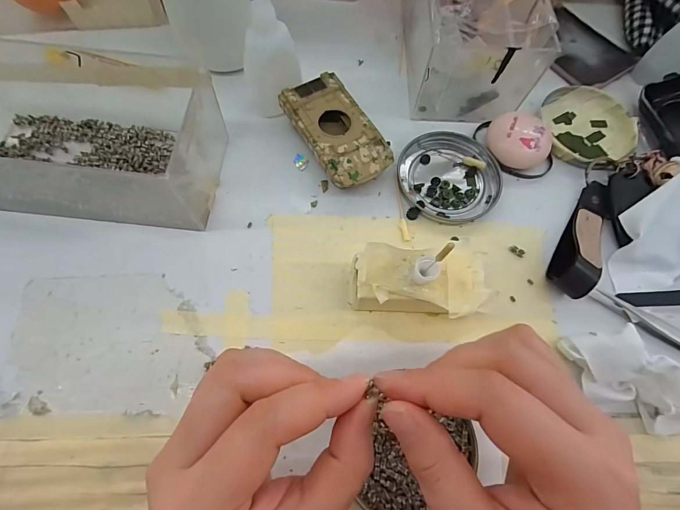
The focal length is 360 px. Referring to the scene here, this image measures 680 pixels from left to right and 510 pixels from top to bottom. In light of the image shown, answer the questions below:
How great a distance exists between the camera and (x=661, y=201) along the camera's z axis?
25.3 cm

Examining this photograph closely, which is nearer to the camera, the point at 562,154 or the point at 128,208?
the point at 128,208

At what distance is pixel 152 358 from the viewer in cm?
22.5

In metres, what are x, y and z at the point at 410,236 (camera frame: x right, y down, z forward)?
(0.052, -0.013, 0.263)

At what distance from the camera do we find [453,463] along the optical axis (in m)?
0.129

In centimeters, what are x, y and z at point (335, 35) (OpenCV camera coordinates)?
(-0.4, -20.0, 32.7)

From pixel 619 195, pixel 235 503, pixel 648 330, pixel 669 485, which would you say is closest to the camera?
pixel 235 503

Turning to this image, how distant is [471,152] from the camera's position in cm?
29.3

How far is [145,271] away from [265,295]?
8.4 cm

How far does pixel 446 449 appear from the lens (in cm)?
13.0

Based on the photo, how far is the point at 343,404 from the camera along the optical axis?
13.7 cm

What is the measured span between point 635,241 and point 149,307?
1.098 feet

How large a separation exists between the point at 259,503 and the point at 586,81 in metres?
0.398

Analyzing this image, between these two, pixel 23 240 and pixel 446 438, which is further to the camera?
pixel 23 240

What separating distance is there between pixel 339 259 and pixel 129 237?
0.150m

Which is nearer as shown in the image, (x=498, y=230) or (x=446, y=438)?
(x=446, y=438)

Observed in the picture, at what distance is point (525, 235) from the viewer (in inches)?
10.51

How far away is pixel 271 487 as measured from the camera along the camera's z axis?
142mm

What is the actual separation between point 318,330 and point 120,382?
12.4cm

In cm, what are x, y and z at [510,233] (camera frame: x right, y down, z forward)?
(12.7, -1.6, 26.7)

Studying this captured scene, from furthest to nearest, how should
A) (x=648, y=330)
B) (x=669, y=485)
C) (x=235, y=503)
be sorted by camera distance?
(x=648, y=330) → (x=669, y=485) → (x=235, y=503)

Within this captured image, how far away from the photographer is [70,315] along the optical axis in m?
0.232

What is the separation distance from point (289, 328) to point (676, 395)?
23.5 cm
